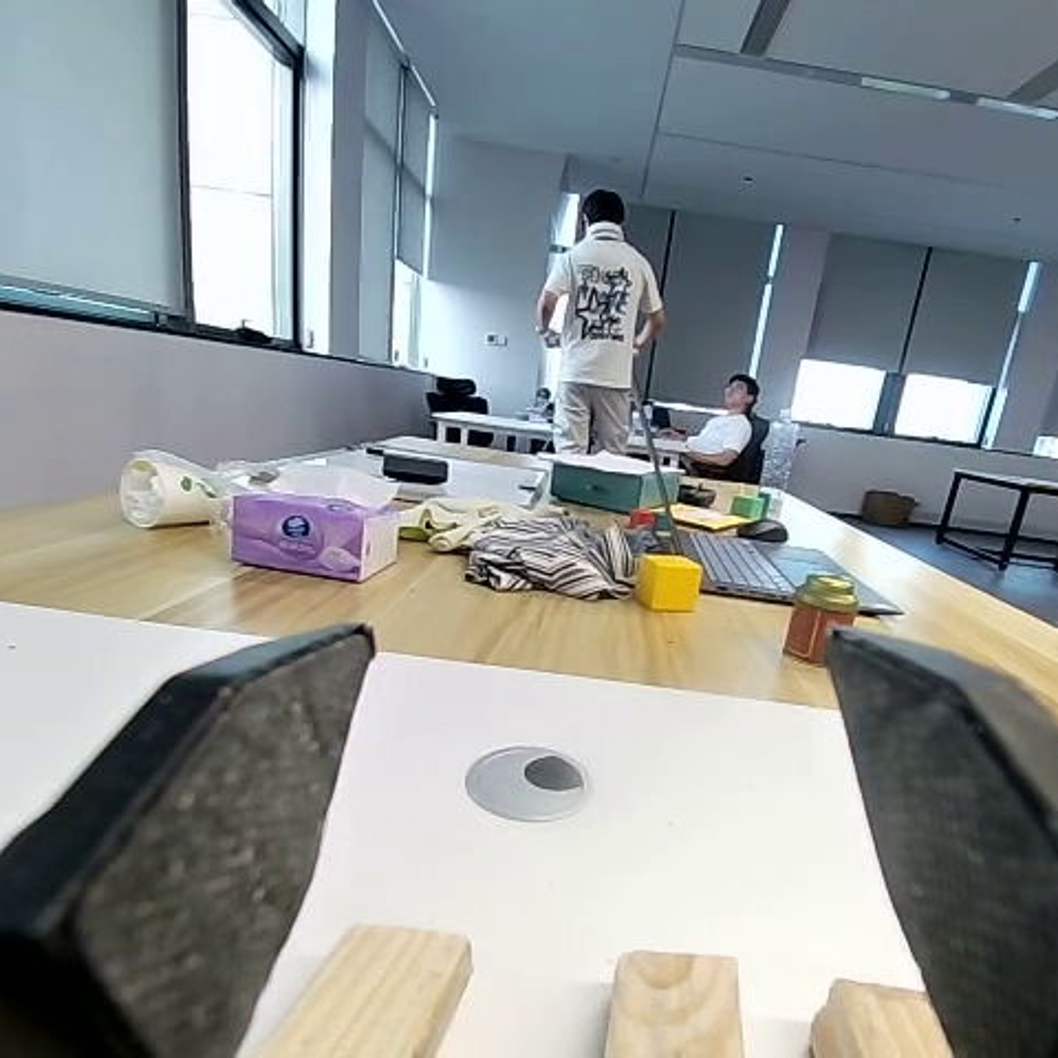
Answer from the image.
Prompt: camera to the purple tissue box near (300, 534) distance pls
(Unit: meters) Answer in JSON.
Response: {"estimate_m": 0.558}

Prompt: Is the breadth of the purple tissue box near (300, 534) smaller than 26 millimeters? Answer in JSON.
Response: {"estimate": false}

